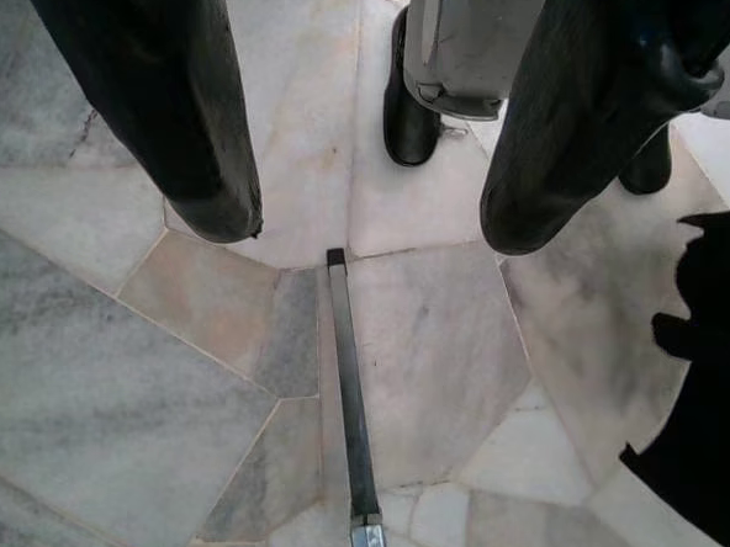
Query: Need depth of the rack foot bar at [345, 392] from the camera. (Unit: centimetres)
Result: It's about 58.9 centimetres away.
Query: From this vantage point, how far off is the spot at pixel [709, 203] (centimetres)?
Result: I'd estimate 65.0 centimetres.
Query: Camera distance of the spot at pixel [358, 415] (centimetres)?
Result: 58.4 centimetres or so.
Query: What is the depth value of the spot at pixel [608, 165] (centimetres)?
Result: About 6.8 centimetres from the camera.
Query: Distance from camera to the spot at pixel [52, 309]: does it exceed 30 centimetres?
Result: yes
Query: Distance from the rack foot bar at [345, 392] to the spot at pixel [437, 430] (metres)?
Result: Just about 0.164 metres.
